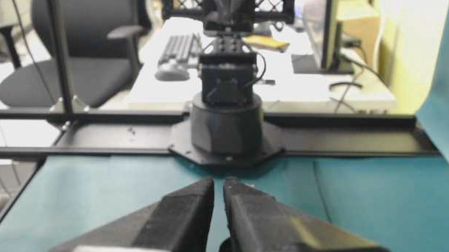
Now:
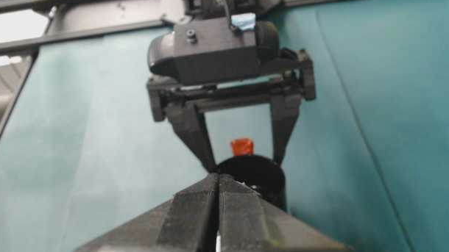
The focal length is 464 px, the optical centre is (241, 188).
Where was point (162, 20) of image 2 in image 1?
[169, 150]
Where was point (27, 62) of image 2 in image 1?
[31, 169]
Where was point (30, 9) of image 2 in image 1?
[44, 120]
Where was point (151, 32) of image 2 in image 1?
[157, 159]
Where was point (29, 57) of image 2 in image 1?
[34, 164]
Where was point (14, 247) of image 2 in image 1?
out of view
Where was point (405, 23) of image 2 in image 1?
[396, 184]
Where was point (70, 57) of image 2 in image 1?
[74, 170]
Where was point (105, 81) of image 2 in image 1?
[105, 198]
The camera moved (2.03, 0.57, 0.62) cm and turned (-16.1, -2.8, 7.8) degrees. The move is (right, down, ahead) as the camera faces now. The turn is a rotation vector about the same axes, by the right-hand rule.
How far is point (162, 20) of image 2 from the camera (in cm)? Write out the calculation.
Same point in image 1: (169, 150)
Lens distortion: small
Corrected for the turn = (169, 150) rotated by (16.1, 2.8, -7.8) degrees = (174, 23)
Shift in x = 174 - 162 = 12 px
Pixels from centre = 174 - 241 = -67 px
Depth = (focal length × move right - pixels from centre × move ahead) / shift = (464 × 2.03 - (-67) × 0.62) / 12 = (941.92 - (-41.54)) / 12 = 983.46 / 12 = 82.0 cm
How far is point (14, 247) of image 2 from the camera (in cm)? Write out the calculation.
Same point in image 1: out of view, so can't triangulate
Depth ≈ 47.6 cm
